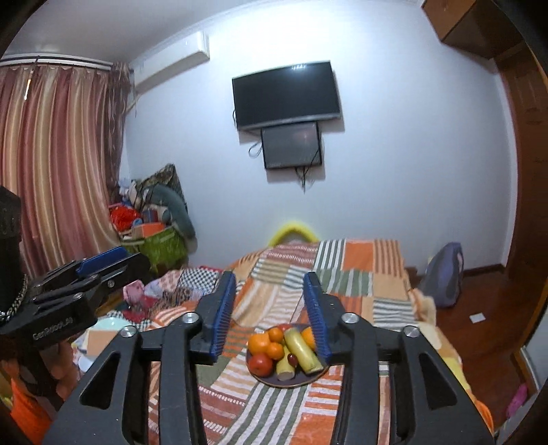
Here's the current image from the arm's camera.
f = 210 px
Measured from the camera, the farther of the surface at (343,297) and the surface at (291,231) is the surface at (291,231).
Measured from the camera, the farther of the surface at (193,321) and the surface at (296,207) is the surface at (296,207).
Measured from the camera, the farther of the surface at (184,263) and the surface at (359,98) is the surface at (184,263).
